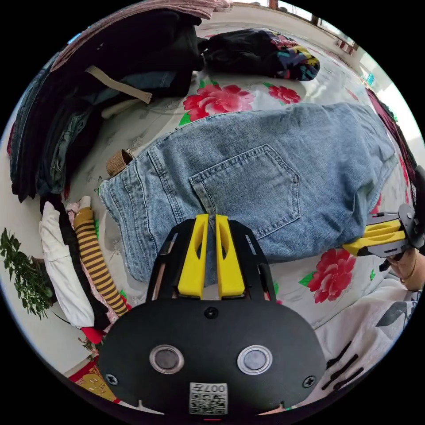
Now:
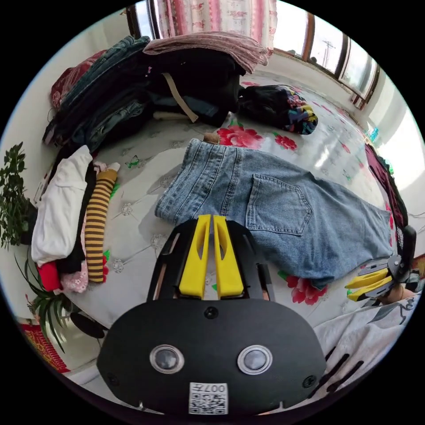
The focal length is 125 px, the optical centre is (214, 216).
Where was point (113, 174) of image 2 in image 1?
[87, 212]
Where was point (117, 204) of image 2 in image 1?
[106, 243]
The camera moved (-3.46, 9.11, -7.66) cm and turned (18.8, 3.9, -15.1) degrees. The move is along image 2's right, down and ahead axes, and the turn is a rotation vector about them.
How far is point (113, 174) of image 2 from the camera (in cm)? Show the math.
Same point in image 1: (87, 212)
Lens distortion: too large to triangulate
Estimated depth ≈ 26.4 cm
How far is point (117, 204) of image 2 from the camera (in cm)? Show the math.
Same point in image 1: (106, 243)
Lens distortion: too large to triangulate
Estimated depth ≈ 26.2 cm
